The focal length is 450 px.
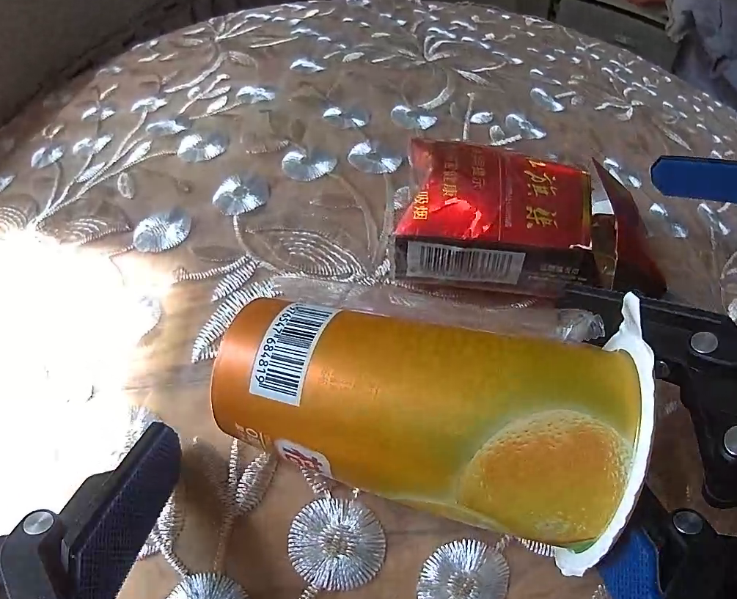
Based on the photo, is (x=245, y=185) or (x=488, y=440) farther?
(x=245, y=185)

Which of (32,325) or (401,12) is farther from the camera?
(401,12)

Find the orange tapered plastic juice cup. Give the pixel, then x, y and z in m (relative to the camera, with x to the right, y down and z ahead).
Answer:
(430, 409), at (0.012, 0.020, 0.081)

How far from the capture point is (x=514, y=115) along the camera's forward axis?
0.234 m

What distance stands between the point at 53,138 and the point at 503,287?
252mm

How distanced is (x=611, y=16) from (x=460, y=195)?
1386mm

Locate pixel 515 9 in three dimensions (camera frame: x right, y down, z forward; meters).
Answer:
(0.546, -1.067, 1.357)

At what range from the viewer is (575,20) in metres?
1.048

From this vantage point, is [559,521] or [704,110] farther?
[704,110]

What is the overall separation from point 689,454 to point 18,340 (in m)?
0.237

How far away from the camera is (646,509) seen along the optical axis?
0.225 ft

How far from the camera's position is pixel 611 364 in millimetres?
81

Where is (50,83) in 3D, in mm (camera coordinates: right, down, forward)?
(-257, -178, 269)

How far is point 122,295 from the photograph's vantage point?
0.468 ft

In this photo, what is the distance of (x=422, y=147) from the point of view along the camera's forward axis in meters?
0.150

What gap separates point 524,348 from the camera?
88mm

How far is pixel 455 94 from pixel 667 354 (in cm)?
20.4

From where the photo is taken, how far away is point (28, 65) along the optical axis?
242 mm
